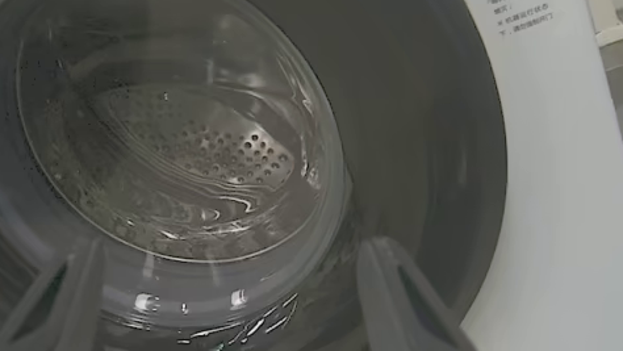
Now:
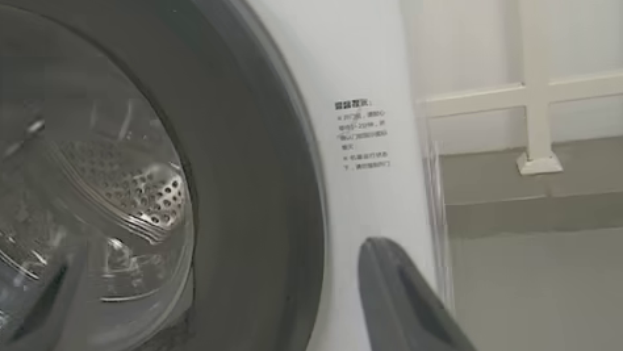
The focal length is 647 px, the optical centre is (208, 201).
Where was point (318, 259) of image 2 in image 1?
[499, 137]
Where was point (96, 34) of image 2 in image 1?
out of view
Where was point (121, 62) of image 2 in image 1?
out of view
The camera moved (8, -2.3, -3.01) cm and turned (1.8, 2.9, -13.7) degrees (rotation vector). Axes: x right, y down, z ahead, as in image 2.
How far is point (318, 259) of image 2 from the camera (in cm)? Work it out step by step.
Match in image 1: (499, 137)
Lens distortion: small
Corrected for the turn = (499, 137) rotated by (-1.8, -2.9, 13.7) degrees = (465, 224)
Shift in x = 465 - 318 = 147 px
Pixels from centre = 465 - 208 = 257 px
Depth = (focal length * move right - pixels from centre * move ahead) / shift = (647 * 8 - 257 * (-3.01)) / 147 = (5176 - (-773.57)) / 147 = 5949.57 / 147 = 40.5 cm
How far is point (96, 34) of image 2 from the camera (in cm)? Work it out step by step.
Match in image 1: out of view, so can't triangulate
Depth ≈ 41.2 cm
